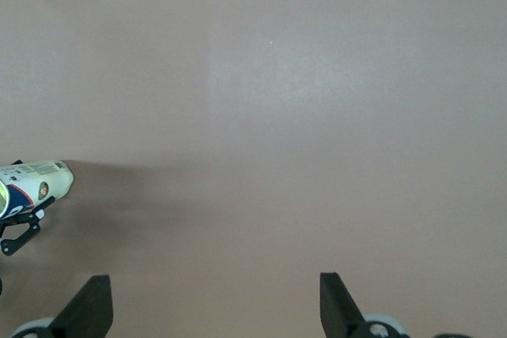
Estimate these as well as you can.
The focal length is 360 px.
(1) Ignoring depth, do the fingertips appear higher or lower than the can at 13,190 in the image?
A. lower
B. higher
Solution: A.
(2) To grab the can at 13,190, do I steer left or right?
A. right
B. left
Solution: B.
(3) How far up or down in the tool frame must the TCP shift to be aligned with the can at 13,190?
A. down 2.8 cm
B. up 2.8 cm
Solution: A.
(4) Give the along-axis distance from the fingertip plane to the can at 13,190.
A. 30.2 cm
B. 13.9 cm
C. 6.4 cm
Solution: A.
